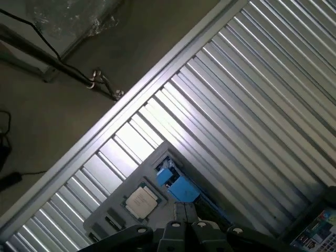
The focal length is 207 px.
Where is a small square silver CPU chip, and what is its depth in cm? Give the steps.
Pixel: (142, 202)
Edges: (131, 213), (153, 191)
Size in pixels = √((153 − 131)² + (213 − 191)²) = 31 px
Real size ≈ 5.0 cm
Distance = focal length × real size ÷ size in pixels = 207 × 5.0 ÷ 31 = 33.4 cm
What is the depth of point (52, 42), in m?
1.091
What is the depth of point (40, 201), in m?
0.357
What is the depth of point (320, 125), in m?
0.357
